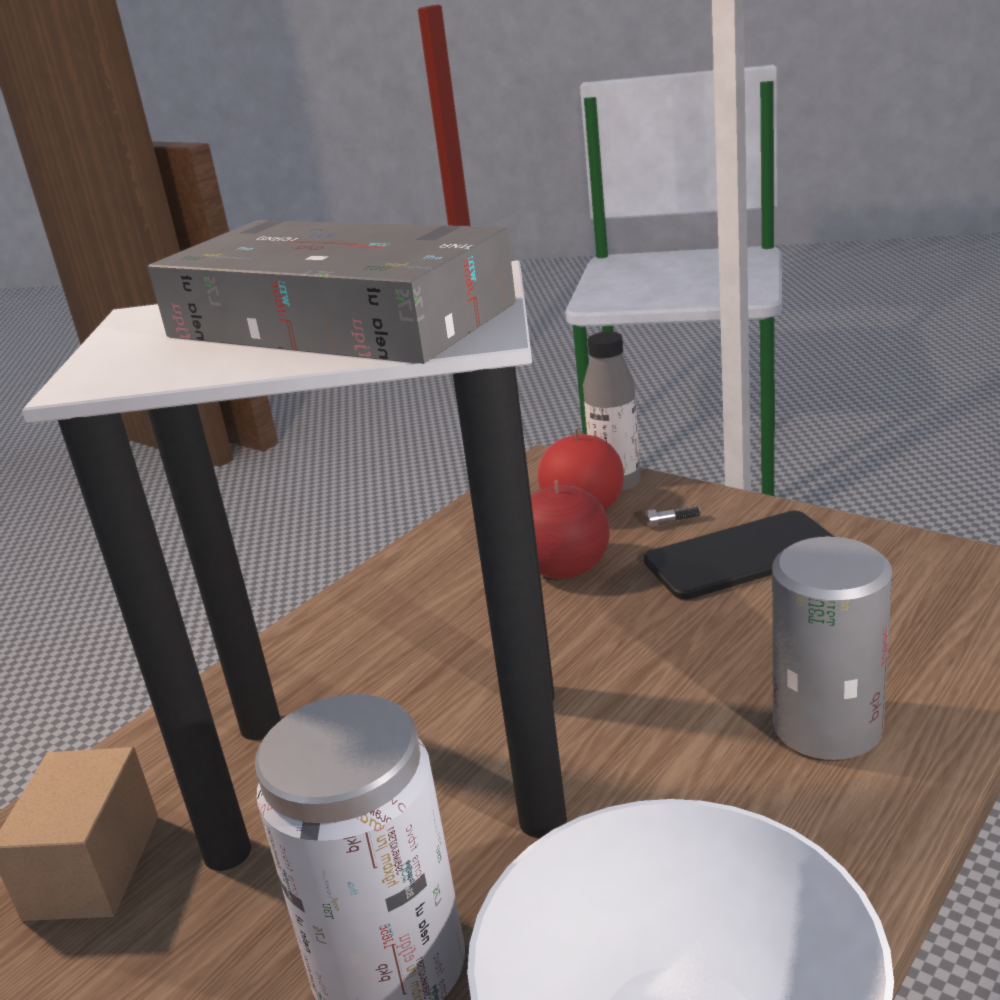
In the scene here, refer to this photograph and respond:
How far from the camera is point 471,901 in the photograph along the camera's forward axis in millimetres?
609

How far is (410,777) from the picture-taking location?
0.497m

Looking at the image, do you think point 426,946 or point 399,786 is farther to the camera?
point 426,946

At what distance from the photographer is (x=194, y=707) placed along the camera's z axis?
0.601m

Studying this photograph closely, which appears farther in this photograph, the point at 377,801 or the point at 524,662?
the point at 524,662

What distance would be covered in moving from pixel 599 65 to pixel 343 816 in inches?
152.13

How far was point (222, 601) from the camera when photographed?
702 mm

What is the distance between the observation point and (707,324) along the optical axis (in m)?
3.465

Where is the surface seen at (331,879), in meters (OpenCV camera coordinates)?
(-0.074, 0.167, 0.492)

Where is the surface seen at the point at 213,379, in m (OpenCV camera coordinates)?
(-0.133, -0.056, 0.517)

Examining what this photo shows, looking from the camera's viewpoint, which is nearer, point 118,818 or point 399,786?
point 399,786

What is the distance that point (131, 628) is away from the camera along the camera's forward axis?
57.4 centimetres

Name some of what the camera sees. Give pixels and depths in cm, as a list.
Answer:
- can [830,646]: 62.8 cm

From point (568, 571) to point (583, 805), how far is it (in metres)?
0.234

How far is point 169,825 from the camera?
690 millimetres

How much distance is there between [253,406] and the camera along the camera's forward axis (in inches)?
115.90

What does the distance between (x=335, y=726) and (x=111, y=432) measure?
174 mm

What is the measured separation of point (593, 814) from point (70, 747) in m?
1.639
